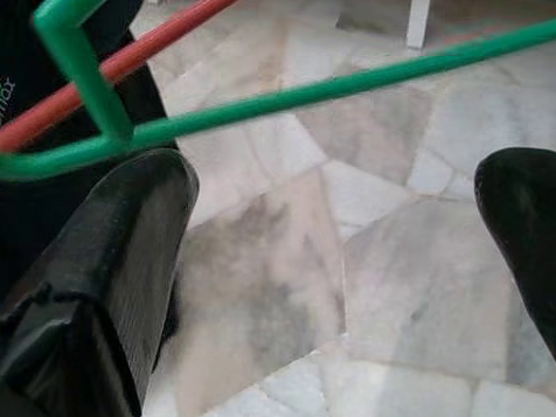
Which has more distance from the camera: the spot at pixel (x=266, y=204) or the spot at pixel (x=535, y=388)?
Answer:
The spot at pixel (x=266, y=204)
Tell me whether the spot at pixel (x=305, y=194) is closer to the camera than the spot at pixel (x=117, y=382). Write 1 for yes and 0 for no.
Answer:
0
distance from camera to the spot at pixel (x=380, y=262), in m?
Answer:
0.822 metres
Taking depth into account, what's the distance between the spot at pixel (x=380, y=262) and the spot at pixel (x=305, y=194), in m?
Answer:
0.191 metres
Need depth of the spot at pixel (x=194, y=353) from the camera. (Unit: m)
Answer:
0.770 metres
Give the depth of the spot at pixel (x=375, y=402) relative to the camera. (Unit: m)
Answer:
0.706 metres
